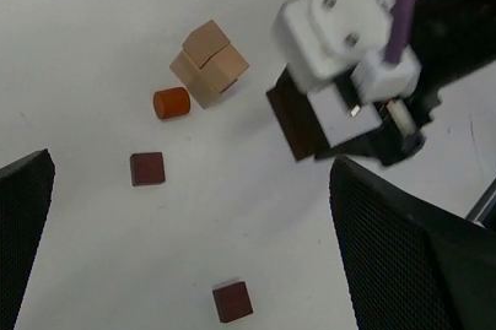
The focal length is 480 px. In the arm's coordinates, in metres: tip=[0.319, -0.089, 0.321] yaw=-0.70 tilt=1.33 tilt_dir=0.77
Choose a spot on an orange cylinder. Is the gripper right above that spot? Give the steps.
Orange cylinder: pixel (172, 102)
Where the gripper would land: (73, 263)
Offset right in the picture ≈ 0.076 m
Offset up in the picture ≈ 0.155 m
Picture right, in the arm's axes = (cos(yaw), sin(yaw)) = (cos(-0.70), sin(-0.70)) = (0.765, -0.644)
Picture up, in the arm's axes = (-sin(yaw), cos(yaw)) = (0.644, 0.765)
Move = offset right * picture right + offset up * picture up = 0.076 * (0.765, -0.644) + 0.155 * (0.644, 0.765) = (0.158, 0.070) m
Goal = tip + move = (0.319, -0.089) + (0.158, 0.070) = (0.477, -0.019) m
Distance to move = sqrt(0.158^2 + 0.070^2) = 0.173 m
Lined up (within 0.02 m)? 0.173 >= 0.02, so no
